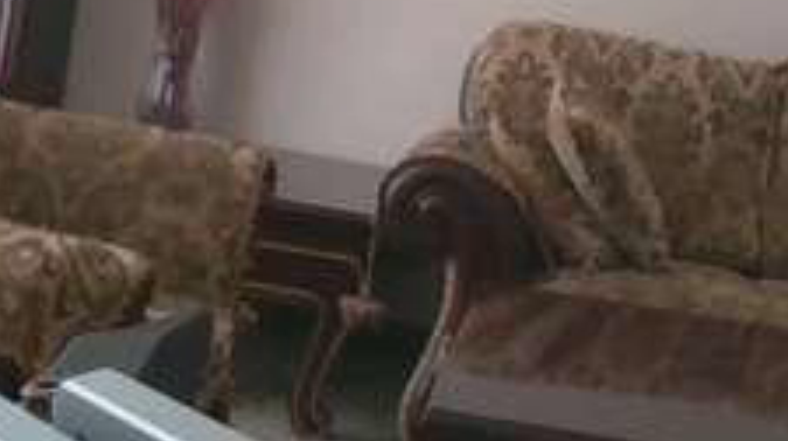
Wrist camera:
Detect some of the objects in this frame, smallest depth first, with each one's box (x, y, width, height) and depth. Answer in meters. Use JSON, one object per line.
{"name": "patterned throw pillow", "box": [546, 80, 126, 190], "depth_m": 2.929}
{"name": "patterned throw pillow", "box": [483, 108, 137, 162], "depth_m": 2.934}
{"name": "dark wooden side table", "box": [242, 150, 140, 288], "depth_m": 2.958}
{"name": "glass vase", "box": [133, 28, 63, 102], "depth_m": 3.625}

